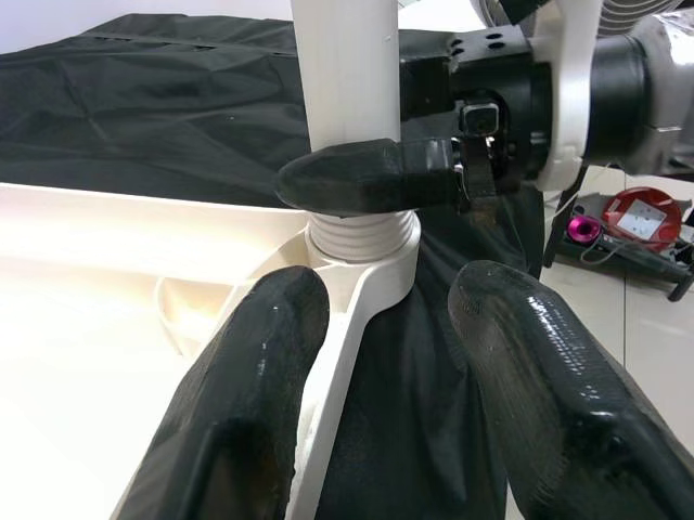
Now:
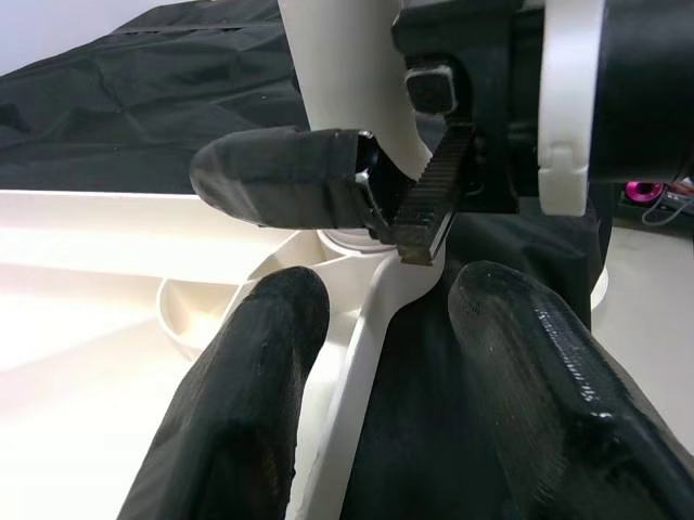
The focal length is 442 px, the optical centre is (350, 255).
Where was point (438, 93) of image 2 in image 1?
moved
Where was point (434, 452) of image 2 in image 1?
[368, 463]
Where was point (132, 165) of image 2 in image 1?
[95, 173]
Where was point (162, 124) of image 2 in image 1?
[128, 134]
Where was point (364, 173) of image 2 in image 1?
moved
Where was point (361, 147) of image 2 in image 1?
moved
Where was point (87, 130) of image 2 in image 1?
[48, 133]
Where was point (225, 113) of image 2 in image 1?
[192, 130]
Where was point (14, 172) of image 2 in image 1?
out of view
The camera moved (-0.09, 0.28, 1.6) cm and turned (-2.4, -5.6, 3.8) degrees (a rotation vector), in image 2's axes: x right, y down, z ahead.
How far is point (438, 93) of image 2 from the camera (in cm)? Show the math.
In image 1: it moved, so can't triangulate
Depth by eye ≈ 10.1 cm
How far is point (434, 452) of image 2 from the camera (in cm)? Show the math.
In image 1: (368, 463)
Lens distortion: small
Corrected for the turn = (368, 463) rotated by (2.4, 5.6, -3.8) degrees = (424, 440)
Parallax in y = 440 − 452 = -12 px
Pixels from centre = 440 − 255 = 185 px
Depth = (focal length × move down − pixels from centre × move ahead) / parallax = (442 × 0.28 − 185 × 1.6) / (-12) = (123.76 − 296) / (-12) = -172.24 / (-12) = 14.4 cm
